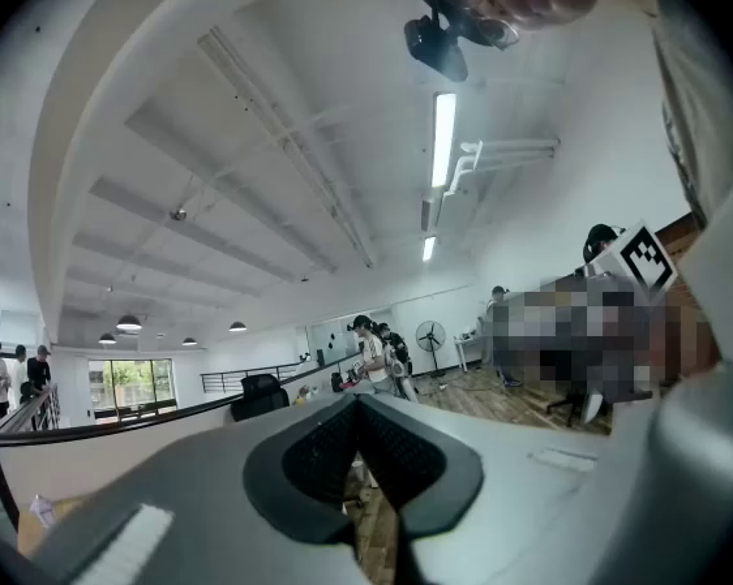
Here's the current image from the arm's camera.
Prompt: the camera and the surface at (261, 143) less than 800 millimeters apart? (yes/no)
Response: No.

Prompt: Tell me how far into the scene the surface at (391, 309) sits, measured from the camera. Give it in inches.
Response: It's 226.5 inches away.

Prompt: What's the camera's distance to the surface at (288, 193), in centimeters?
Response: It's roughly 284.4 centimeters from the lens.

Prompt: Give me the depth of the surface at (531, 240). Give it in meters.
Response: Maybe 2.731 meters.

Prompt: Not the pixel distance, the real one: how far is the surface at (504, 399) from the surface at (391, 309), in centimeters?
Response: Approximately 379.5 centimeters.

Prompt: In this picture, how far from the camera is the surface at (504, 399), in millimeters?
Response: It's 2346 millimeters away.

